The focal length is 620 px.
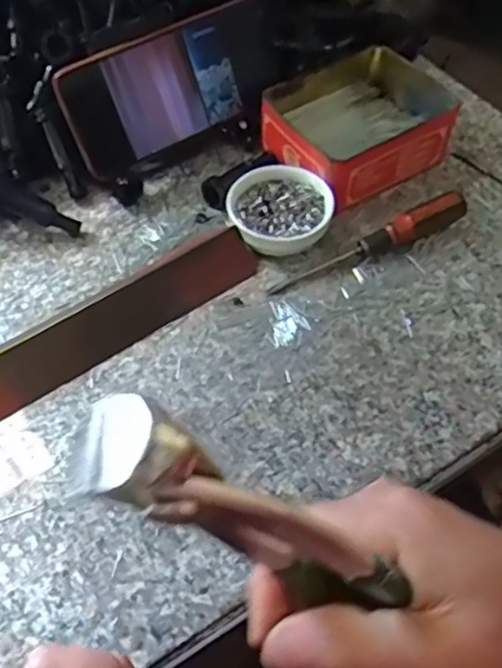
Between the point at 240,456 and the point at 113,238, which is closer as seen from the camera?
the point at 240,456

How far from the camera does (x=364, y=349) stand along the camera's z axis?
1.308 ft

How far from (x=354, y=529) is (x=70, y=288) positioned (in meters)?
0.289

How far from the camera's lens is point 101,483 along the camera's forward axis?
0.344 meters

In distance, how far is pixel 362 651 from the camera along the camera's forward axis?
0.651 feet

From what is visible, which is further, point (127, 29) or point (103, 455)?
point (127, 29)

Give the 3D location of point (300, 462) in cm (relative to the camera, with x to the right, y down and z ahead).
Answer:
(2.8, 7.4, 35.4)

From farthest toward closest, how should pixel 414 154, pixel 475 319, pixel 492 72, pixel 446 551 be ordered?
1. pixel 492 72
2. pixel 414 154
3. pixel 475 319
4. pixel 446 551

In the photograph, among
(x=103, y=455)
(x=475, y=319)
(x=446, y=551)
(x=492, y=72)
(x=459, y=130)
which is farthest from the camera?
(x=492, y=72)

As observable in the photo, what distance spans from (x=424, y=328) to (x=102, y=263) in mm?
227

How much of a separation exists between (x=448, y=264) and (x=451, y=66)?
0.294 m

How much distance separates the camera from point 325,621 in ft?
0.678

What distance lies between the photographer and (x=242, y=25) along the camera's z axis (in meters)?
0.469

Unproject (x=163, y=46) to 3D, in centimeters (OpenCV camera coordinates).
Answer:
(-6.3, -20.6, 44.3)

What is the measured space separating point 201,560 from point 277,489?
0.057m

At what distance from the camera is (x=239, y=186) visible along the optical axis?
447 mm

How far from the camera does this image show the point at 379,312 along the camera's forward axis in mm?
416

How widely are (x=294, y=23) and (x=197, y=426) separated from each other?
0.356 meters

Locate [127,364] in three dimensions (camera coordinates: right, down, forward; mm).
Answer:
(-79, 19, 391)

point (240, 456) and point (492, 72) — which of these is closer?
point (240, 456)

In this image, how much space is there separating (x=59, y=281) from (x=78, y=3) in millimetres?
237

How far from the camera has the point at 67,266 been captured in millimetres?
438

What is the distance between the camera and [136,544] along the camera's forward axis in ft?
1.070
